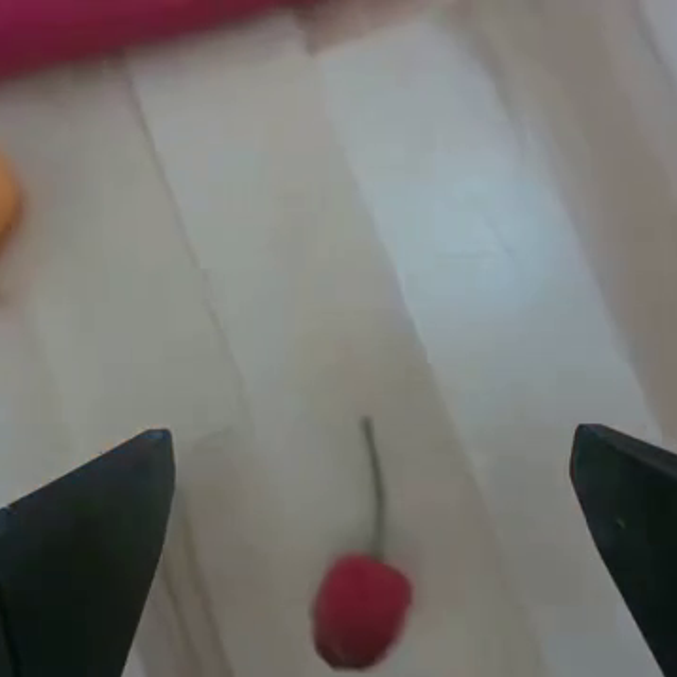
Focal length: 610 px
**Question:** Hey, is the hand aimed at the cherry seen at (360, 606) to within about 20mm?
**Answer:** No.

